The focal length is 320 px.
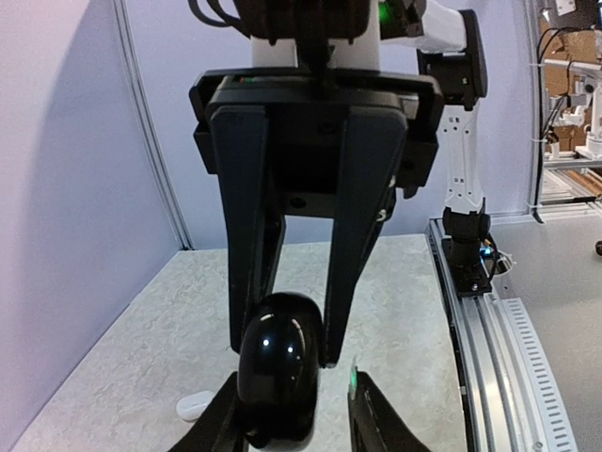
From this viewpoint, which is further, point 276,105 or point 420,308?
point 420,308

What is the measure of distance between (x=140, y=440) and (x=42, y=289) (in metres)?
0.358

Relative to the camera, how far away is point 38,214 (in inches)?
19.53

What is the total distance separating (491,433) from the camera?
0.279 m

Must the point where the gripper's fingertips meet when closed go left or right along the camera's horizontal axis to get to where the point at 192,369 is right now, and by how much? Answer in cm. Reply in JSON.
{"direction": "left", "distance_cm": 18.1}

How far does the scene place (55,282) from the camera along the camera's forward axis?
0.520 meters

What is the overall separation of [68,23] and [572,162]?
1646 mm

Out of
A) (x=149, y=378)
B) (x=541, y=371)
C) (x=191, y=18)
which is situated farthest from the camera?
(x=191, y=18)

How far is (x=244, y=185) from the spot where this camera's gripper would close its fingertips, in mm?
66

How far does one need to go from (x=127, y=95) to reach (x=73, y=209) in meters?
0.372

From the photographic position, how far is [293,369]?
0.233 feet

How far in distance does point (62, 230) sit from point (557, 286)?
0.998 m

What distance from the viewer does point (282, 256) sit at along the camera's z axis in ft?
2.552

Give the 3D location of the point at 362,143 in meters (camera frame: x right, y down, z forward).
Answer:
(0.019, -0.023, 0.094)

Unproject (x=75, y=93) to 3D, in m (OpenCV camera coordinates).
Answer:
(-0.525, -0.300, 0.588)

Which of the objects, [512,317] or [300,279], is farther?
[300,279]

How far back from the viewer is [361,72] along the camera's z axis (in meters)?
0.109

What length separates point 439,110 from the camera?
109 mm

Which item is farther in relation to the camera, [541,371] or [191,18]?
[191,18]

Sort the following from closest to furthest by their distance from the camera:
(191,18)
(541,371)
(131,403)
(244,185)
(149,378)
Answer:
(244,185) < (541,371) < (131,403) < (149,378) < (191,18)

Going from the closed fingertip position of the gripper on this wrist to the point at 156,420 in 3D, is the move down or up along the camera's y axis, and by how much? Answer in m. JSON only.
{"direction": "down", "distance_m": 0.252}

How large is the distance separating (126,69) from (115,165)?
290mm

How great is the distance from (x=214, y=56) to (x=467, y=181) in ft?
2.137

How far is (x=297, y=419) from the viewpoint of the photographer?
0.229ft

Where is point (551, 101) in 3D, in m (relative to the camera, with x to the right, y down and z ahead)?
(0.599, -0.284, 0.557)

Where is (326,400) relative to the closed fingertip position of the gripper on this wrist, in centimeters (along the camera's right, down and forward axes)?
(3.9, 19.5, 30.2)

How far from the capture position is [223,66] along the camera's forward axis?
2.388 ft
